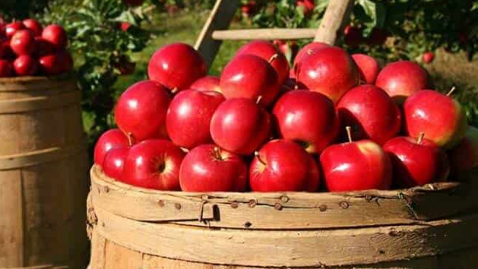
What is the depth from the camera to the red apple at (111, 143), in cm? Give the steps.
Opposite edges: (93, 160), (128, 137)
Physical size across the view ≈ 9.7 cm
Apparent size = √((128 − 93)² + (160 − 137)²) = 42 px
Focal length ≈ 700 px
Depth = focal length × physical size / apparent size = 700 × 9.7 / 42 = 161.7 cm
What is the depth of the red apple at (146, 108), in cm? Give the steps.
Opposite edges: (142, 80), (142, 140)
Physical size across the view ≈ 13.0 cm
Apparent size = 140 − 80 = 60 px
Depth = focal length × physical size / apparent size = 700 × 13.0 / 60 = 151.7 cm
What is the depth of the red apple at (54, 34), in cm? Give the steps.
Opposite edges: (40, 36), (67, 36)
Physical size across the view ≈ 11.8 cm
Apparent size = 67 − 40 = 27 px
Depth = focal length × physical size / apparent size = 700 × 11.8 / 27 = 305.9 cm
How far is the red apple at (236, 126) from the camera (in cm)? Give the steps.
Opposite edges: (209, 126), (271, 126)
Physical size across the view ≈ 11.6 cm
Apparent size = 271 − 209 = 62 px
Depth = focal length × physical size / apparent size = 700 × 11.6 / 62 = 131.0 cm
